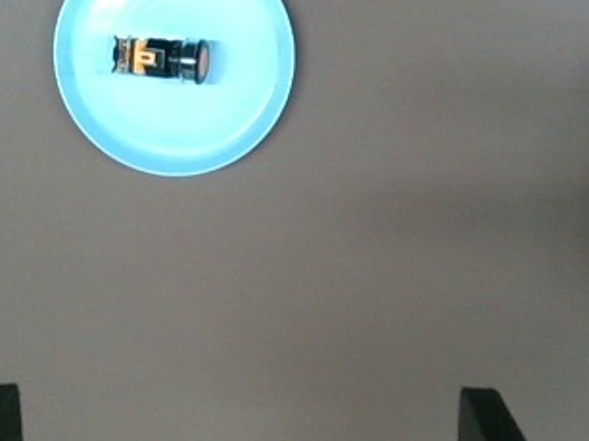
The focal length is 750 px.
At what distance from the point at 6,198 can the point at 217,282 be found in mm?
188

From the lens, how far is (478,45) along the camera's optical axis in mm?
572

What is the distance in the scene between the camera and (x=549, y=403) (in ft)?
2.14

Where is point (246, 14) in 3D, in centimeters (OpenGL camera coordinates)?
(-3.7, 15.9, -56.1)

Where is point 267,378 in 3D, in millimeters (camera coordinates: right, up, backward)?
(-23, -134, -649)

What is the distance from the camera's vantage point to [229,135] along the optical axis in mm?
587

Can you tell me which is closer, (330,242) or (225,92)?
(225,92)

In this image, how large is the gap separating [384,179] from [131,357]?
26.4cm

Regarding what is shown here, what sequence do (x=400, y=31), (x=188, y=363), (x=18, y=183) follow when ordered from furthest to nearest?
1. (x=188, y=363)
2. (x=18, y=183)
3. (x=400, y=31)

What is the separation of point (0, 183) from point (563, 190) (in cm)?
45.8

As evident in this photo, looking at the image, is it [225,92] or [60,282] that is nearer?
[225,92]

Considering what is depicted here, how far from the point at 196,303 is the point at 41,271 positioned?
0.13 metres

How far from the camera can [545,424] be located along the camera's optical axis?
65.7 cm

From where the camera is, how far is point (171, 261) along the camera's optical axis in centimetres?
62.3

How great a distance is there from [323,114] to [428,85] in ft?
0.28

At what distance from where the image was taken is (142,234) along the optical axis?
0.62 meters

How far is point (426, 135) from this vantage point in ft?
1.94

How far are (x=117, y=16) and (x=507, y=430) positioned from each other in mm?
505

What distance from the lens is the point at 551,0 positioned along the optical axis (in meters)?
0.56

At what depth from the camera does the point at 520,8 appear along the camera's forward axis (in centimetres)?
56.4

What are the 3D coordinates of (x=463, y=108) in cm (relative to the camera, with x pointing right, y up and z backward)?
(13.4, 8.9, -58.5)

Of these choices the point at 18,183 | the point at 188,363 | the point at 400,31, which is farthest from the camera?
the point at 188,363

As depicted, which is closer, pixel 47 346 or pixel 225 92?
pixel 225 92
